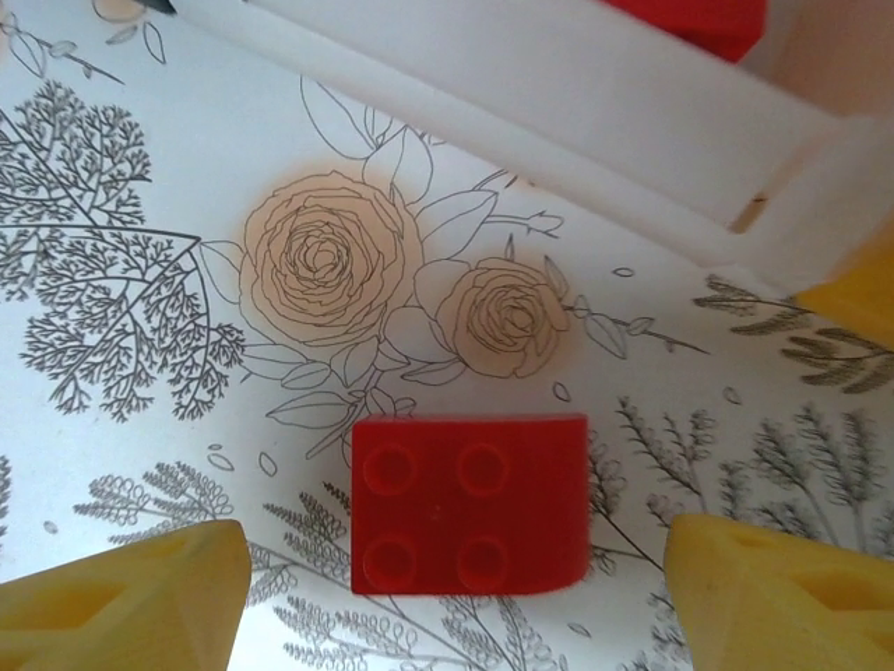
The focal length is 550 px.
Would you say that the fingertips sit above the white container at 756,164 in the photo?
no
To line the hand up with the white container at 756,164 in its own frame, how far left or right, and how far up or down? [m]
right: 0.045 m; up: 0.061 m
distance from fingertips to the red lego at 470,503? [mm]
8 mm
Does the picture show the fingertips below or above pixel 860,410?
below
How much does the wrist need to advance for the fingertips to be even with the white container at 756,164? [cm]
1.4 cm
